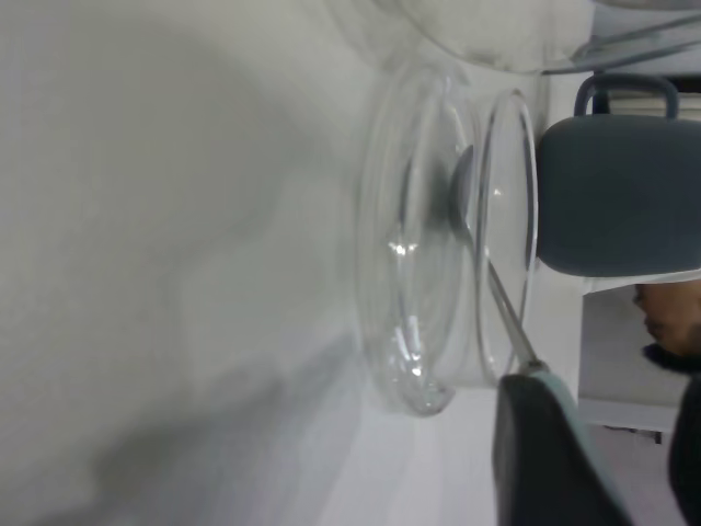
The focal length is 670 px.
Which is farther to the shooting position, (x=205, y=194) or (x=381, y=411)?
(x=381, y=411)

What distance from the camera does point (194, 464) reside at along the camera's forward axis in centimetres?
10.7

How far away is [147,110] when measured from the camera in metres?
0.092

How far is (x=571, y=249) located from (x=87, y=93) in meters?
0.337

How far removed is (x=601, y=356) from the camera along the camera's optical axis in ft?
5.527

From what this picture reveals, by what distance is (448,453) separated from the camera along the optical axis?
0.830 ft

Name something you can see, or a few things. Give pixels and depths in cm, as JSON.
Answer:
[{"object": "grey cup", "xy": [615, 197], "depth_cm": 36.0}, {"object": "lid", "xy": [423, 296], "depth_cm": 20.5}]

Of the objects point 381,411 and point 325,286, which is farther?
point 381,411

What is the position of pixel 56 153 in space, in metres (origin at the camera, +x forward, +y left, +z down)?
(0.079, 0.035, -0.014)

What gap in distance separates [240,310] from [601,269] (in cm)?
31.6

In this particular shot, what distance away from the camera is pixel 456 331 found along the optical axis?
0.791ft

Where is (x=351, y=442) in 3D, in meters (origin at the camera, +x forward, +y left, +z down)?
(0.166, 0.002, 0.043)

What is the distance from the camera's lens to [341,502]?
0.535ft

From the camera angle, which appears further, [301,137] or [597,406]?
[597,406]

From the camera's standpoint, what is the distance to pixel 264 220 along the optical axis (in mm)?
122

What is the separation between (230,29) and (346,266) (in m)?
0.063

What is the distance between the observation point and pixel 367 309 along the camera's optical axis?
0.169 metres

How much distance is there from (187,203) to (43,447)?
0.130ft
